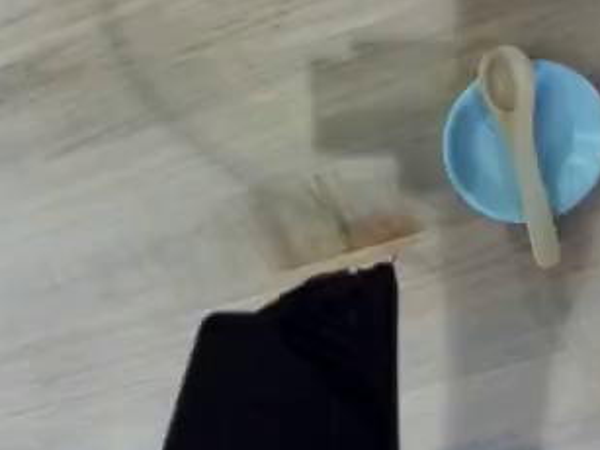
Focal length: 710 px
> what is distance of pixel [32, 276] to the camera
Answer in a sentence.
It's 39.5 centimeters away.
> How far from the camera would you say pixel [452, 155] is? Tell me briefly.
Depth: 33.0 centimeters.
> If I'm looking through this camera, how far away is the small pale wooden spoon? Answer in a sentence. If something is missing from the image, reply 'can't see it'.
The depth is 31.7 centimeters.
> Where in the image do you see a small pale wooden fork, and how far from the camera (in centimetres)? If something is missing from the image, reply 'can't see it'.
can't see it
